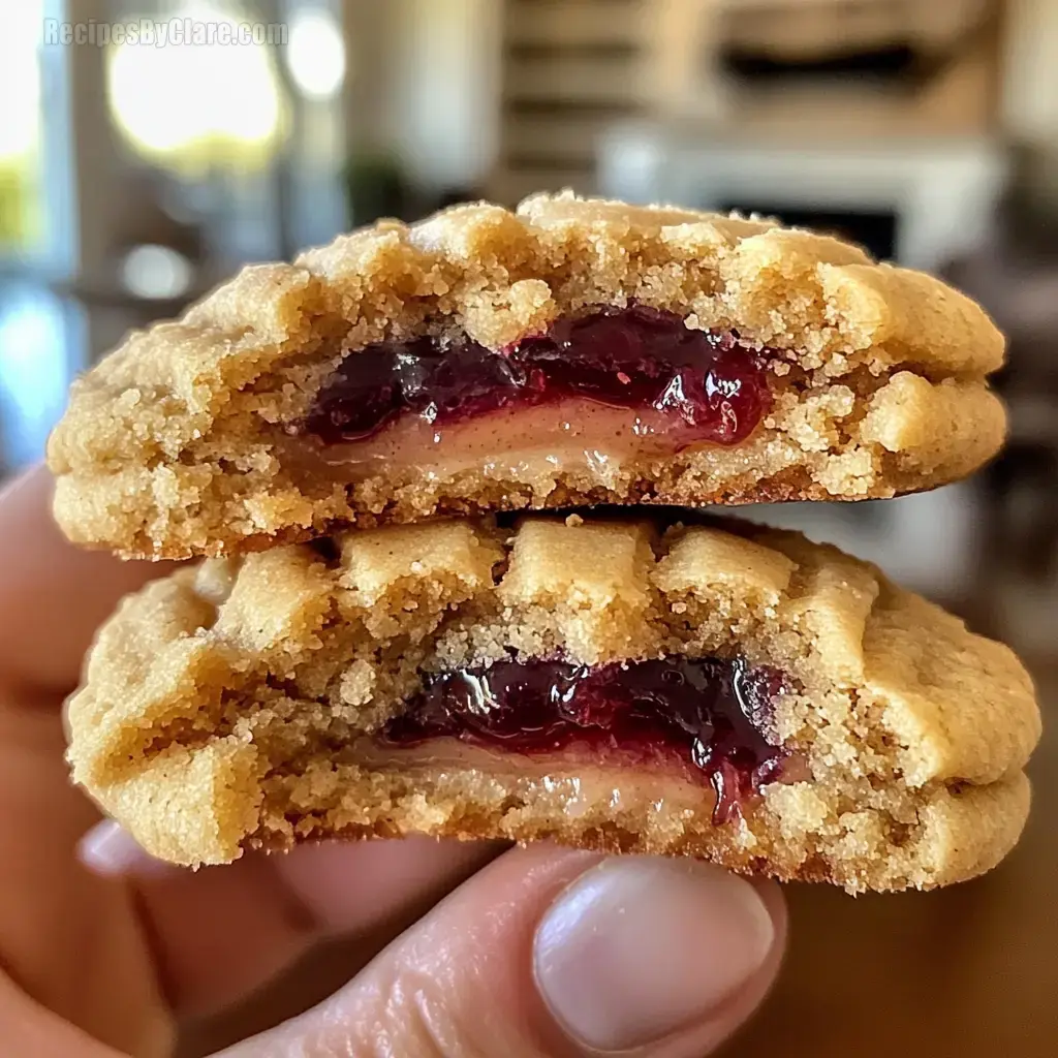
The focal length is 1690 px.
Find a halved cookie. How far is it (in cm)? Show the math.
Position in the image: (558, 701)
Endpoints: (84, 686), (1039, 722)
Size in pixels = √((1039 - 84)² + (722 - 686)²) = 956 px
Real size ≈ 6.8 cm
Depth = focal length × real size / size in pixels = 1690 × 6.8 / 956 = 12.0 cm
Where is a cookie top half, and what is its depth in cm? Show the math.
Position in the image: (529, 379)
Endpoints: (55, 431), (996, 335)
Size in pixels = √((996 - 55)² + (431 - 335)²) = 946 px
Real size ≈ 6.8 cm
Depth = focal length × real size / size in pixels = 1690 × 6.8 / 946 = 12.1 cm
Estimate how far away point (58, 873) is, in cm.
15.6
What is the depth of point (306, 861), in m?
0.180
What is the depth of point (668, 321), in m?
0.122
